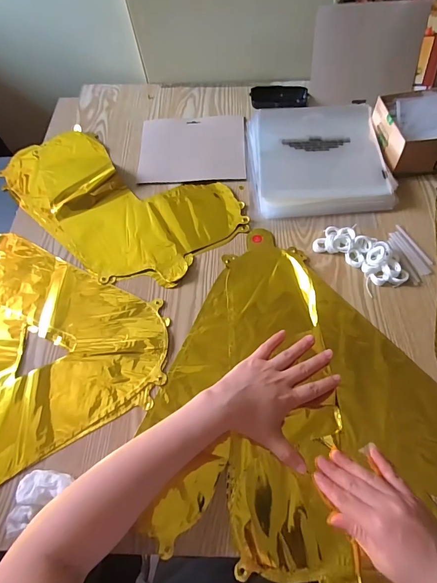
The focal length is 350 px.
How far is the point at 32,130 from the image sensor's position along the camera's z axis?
3.462 ft

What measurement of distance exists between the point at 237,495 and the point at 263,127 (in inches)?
22.59

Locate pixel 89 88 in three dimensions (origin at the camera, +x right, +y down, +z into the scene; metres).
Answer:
(-0.282, -0.447, 0.759)

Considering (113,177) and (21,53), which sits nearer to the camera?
(113,177)

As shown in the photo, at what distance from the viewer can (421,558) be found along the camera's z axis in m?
0.301

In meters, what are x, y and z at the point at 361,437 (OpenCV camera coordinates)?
(0.166, 0.167, 0.402)

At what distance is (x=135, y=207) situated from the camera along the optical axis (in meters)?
0.589

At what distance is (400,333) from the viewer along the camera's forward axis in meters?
0.456

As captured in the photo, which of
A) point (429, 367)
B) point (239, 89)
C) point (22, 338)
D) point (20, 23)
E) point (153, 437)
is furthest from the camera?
point (20, 23)

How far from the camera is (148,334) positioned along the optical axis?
47.9 centimetres

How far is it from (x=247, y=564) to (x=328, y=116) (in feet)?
2.211

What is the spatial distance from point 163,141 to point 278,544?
2.115 feet

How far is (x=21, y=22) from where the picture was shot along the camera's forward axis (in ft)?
3.090

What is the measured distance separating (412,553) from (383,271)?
0.320 m

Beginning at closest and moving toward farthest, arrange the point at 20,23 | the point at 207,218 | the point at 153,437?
the point at 153,437, the point at 207,218, the point at 20,23

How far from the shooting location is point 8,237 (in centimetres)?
59.1

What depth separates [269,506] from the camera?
37.6cm

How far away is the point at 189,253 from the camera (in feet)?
1.753

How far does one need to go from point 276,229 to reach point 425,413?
1.041 feet

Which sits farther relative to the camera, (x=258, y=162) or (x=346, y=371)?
(x=258, y=162)

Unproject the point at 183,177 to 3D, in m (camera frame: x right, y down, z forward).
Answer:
(-0.063, -0.210, 0.635)

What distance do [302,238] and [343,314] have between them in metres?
0.138

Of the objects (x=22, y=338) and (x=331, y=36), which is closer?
(x=22, y=338)
